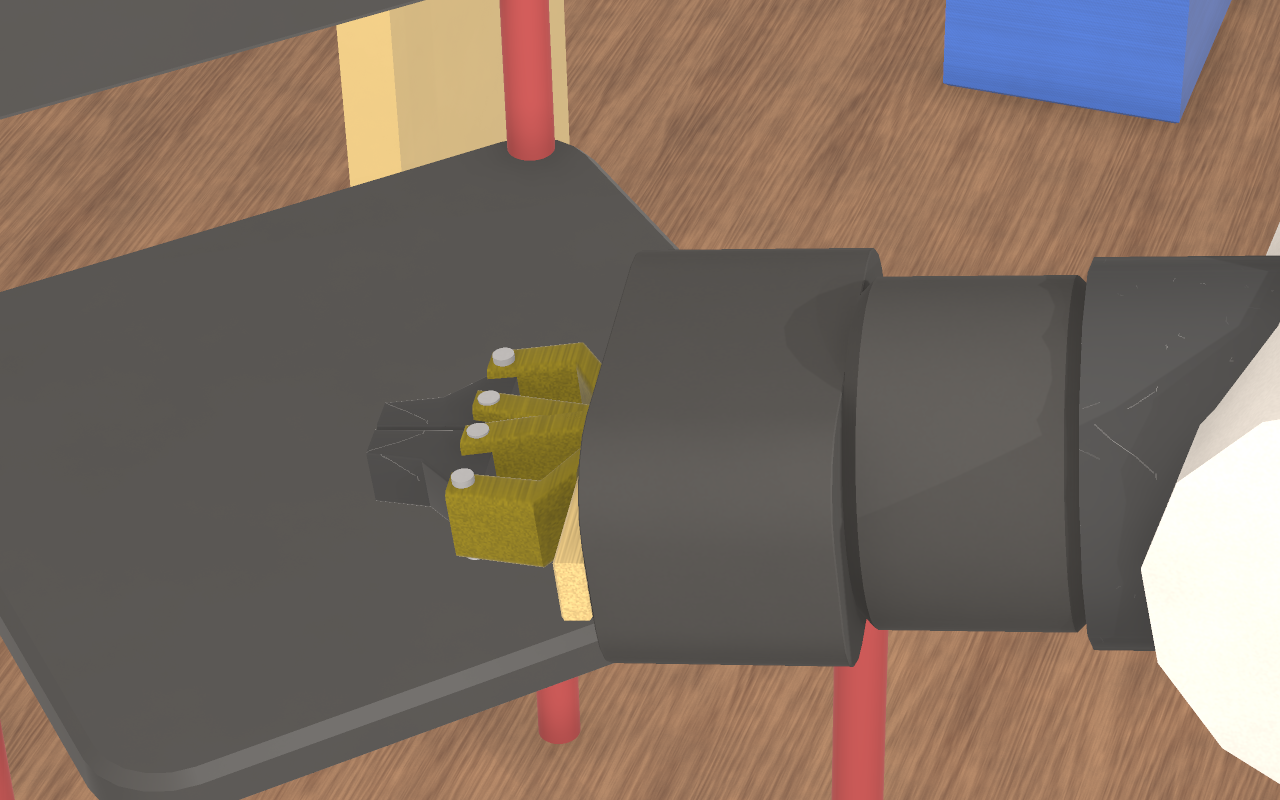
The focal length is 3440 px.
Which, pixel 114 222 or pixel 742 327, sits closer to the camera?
pixel 742 327

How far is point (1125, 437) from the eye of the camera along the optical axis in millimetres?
630

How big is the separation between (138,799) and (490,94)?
0.759 m

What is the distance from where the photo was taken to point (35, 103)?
182.7 cm

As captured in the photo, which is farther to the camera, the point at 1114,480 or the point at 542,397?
the point at 542,397

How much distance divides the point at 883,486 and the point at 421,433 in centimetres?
10.2

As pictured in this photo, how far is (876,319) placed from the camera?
653mm

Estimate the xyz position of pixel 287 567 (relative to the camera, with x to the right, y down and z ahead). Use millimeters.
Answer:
(-175, 83, 1706)

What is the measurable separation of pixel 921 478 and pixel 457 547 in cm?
9.6

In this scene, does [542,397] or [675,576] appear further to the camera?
[542,397]

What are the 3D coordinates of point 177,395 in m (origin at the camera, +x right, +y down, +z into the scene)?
(-0.245, -0.002, 1.821)

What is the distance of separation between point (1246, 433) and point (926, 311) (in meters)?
0.076

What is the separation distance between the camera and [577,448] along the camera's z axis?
0.682 m

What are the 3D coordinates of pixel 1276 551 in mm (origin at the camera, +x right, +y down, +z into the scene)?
(114, 27, 615)

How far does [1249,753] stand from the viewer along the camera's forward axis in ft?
2.115

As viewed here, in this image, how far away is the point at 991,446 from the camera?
637 millimetres

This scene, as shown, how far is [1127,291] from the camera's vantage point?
0.646m

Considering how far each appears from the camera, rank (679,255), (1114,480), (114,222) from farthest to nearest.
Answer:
(114,222) → (679,255) → (1114,480)

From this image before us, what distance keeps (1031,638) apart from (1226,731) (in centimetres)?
171.2

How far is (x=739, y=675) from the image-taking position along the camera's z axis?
232.2 centimetres

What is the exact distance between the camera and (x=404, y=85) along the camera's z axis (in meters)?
2.087

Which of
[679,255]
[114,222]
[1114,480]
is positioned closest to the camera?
[1114,480]

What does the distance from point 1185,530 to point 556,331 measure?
1.250 m
